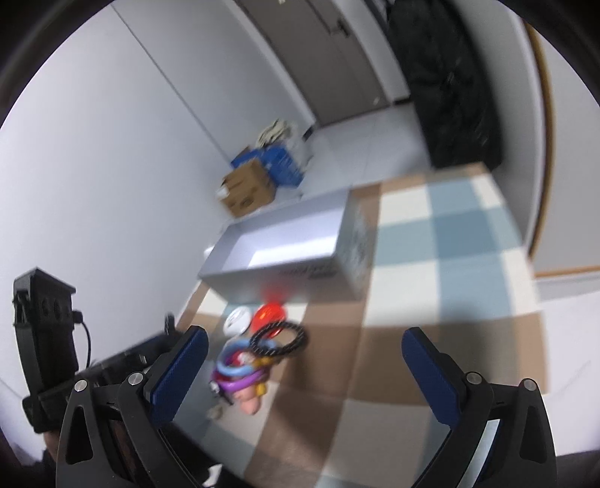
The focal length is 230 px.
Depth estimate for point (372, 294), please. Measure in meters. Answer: roughly 0.195 meters
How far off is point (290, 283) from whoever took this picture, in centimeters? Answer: roughly 20.5 centimeters
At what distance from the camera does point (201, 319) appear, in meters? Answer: roughly 0.298 meters
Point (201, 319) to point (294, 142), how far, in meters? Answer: roughly 1.475 meters
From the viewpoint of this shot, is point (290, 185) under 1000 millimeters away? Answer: no
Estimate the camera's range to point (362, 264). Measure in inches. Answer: roughly 8.4 inches
